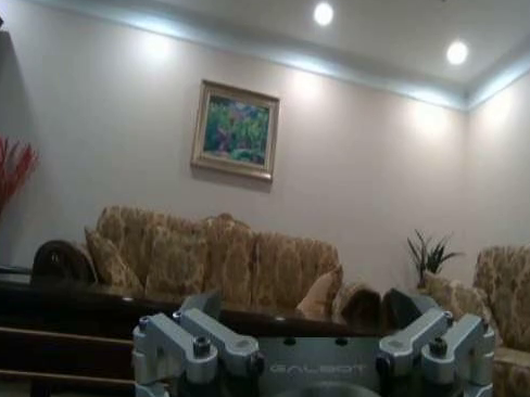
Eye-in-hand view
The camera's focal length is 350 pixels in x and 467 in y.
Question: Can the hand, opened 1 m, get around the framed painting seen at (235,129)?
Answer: Yes.

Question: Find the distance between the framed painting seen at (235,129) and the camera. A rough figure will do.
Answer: 3.4 m.

